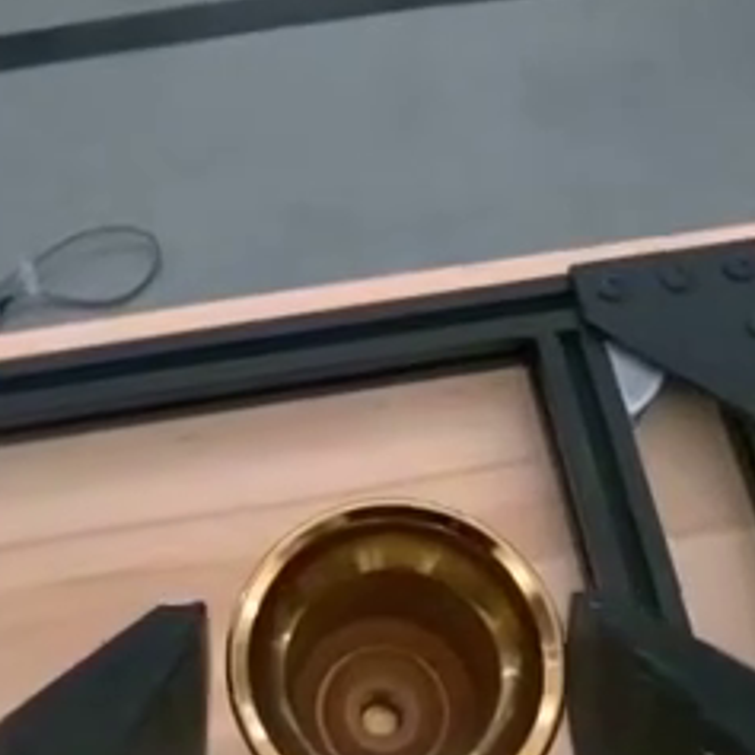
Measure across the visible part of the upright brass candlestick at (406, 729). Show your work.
Physical size ~ 3.0 cm
Edge pixels: (240, 729), (555, 729)
Size in pixels = 555 - 240 = 315 px
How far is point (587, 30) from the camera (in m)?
1.481
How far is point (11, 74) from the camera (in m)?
1.500
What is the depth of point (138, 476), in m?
0.320
